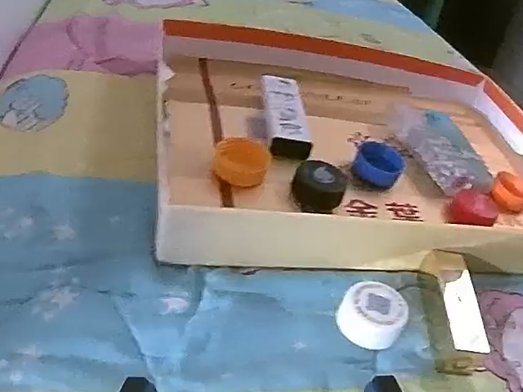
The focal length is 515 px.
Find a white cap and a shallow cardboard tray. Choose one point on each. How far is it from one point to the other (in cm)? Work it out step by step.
White cap: pixel (373, 313), depth ≈ 21.0 cm
Shallow cardboard tray: pixel (354, 249), depth ≈ 23.2 cm
Gap across the image ≈ 2.7 cm
Depth gap = 23.2 - 21.0 = 2.2 cm
Total distance = sqrt(gap across the image^2 + depth gap^2) = sqrt(2.7^2 + 2.2^2) = 3.5 cm
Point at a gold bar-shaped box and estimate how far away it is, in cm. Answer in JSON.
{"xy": [456, 313], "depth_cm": 21.4}
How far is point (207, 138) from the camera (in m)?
0.291
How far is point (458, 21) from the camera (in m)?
2.035
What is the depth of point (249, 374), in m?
0.189
